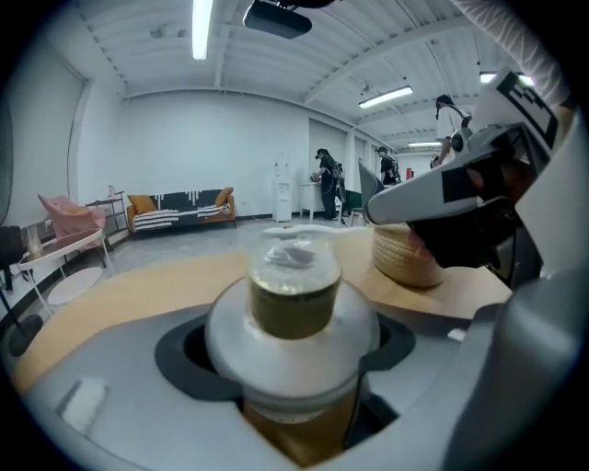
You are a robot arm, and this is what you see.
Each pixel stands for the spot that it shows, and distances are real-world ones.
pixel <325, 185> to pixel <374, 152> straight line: 12.1 feet
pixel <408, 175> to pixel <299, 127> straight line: 9.1 feet
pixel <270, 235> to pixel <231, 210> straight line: 5.4 feet
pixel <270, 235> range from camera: 2.4 feet
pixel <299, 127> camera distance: 9.5 feet
